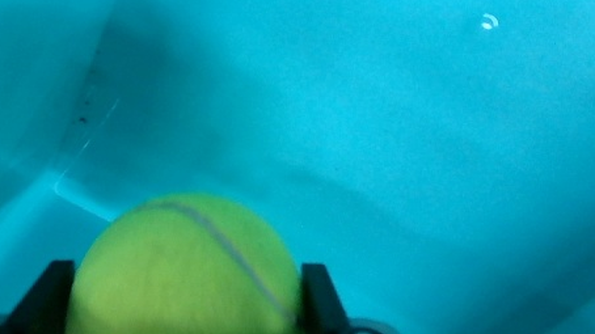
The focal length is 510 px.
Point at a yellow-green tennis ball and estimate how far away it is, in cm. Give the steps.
Location: (185, 300)
Edge pixels: (71, 302), (299, 302)
Span in the image = 299 - 71 = 228 px
Real span ≈ 6.3 cm
Depth = focal length * real span / span in the image = 510 * 6.3 / 228 = 14.1 cm
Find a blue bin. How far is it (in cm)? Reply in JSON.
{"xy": [342, 8], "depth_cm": 16.8}
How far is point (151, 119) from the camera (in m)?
0.202
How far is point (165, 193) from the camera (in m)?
0.218
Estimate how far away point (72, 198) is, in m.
0.227
